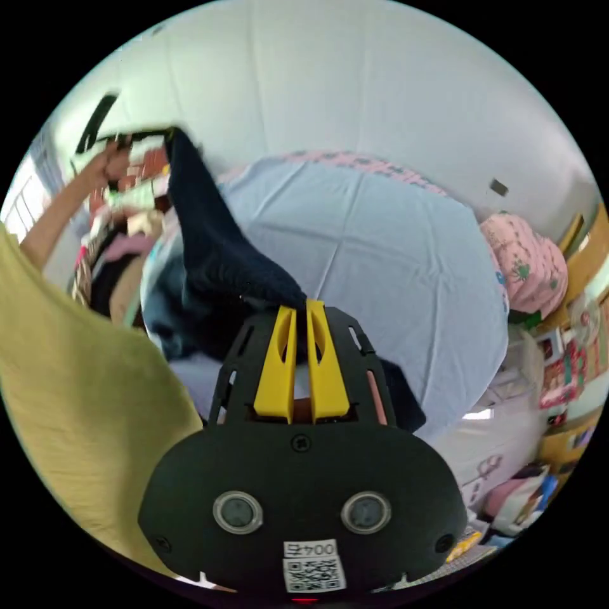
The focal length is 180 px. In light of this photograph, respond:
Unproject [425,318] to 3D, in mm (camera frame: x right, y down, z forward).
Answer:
(364, 26, 462)

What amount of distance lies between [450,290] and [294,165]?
1.124 m

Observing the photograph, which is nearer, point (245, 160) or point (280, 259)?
point (280, 259)

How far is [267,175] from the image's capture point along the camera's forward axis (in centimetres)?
86.5

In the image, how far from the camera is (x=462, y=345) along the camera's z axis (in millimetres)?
417

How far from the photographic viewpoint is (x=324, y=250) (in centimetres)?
57.6

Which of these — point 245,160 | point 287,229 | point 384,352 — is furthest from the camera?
point 245,160

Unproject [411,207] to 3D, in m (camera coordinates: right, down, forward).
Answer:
(0.527, -0.509, 0.700)

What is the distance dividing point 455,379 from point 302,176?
45.72 inches

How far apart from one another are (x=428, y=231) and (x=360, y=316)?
0.551 m

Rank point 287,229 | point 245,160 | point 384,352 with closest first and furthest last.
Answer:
point 384,352, point 287,229, point 245,160

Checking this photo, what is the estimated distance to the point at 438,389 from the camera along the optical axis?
0.372 metres

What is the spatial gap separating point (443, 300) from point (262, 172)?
1175 millimetres

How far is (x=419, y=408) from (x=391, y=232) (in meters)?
0.619

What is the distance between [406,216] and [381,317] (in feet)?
1.800

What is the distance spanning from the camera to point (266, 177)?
84.7cm

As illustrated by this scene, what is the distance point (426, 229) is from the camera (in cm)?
62.8

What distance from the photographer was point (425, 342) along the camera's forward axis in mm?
432

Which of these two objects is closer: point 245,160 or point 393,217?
point 393,217

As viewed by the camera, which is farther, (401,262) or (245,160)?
(245,160)

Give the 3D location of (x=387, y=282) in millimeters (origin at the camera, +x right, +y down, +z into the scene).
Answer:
(258, -84, 514)

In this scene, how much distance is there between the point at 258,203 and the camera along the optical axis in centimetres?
72.4

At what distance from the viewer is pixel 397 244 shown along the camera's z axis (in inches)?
23.07
